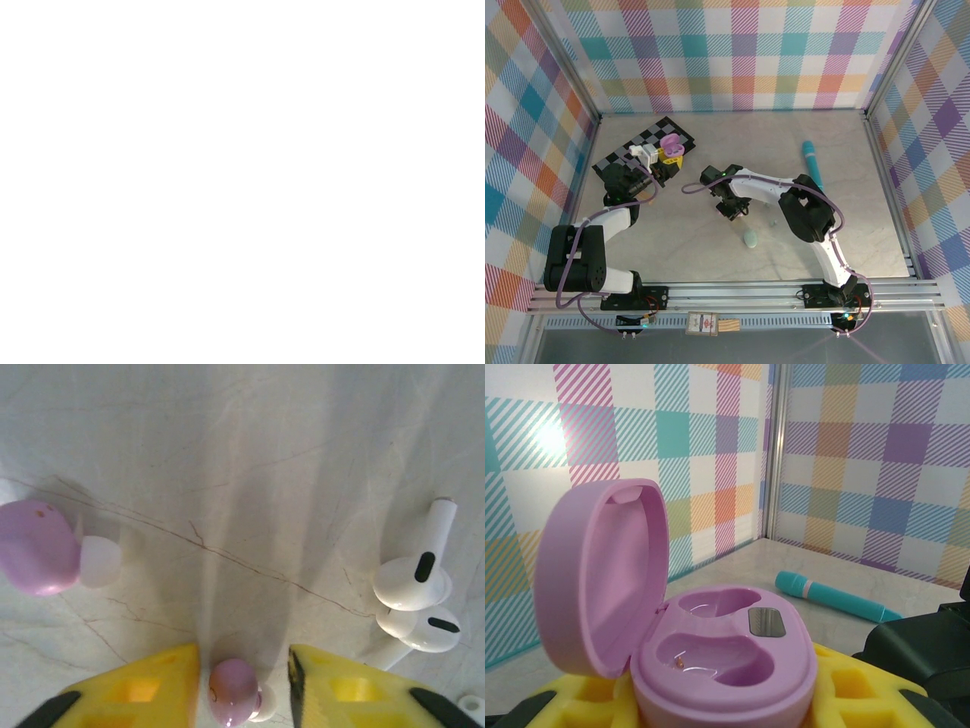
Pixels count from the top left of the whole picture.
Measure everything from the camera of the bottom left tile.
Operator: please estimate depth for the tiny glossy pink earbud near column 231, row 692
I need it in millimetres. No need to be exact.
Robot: 87 mm
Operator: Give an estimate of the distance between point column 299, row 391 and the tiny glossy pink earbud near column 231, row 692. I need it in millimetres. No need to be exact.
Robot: 82 mm
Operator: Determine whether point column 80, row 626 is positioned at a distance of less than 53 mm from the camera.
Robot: no
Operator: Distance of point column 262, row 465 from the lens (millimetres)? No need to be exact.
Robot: 73 mm
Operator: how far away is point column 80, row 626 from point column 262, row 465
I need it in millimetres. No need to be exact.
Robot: 66 mm
